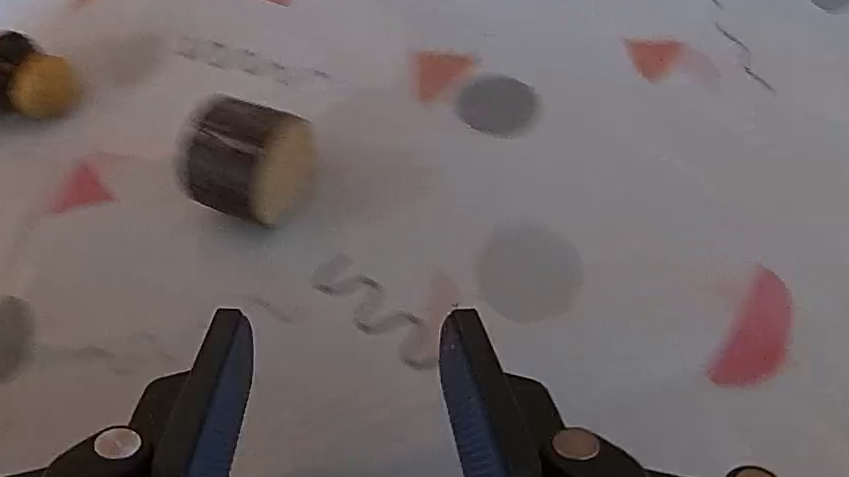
### Estimate depth: the dark cut cylinder at [248, 154]. In cm, please.
17.1

### To grasp the dark cut cylinder at [248, 154], what opening width is needed in cm?
4.0

